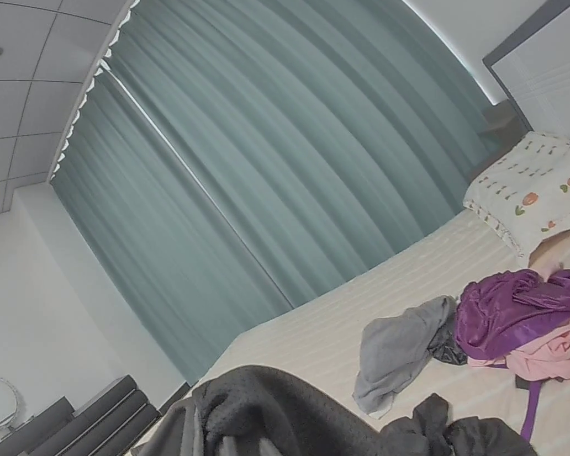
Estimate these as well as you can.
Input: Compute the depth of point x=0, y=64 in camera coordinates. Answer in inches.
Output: Roughly 47.0 inches.
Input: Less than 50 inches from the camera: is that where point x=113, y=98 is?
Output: No
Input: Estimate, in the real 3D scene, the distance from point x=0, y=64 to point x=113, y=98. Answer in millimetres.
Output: I get 956 millimetres.
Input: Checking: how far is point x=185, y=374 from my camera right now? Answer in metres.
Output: 2.650 metres.
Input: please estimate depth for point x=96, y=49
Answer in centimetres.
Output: Looks like 184.6 centimetres.
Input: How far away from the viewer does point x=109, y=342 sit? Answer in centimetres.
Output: Somewhere near 225.7 centimetres.
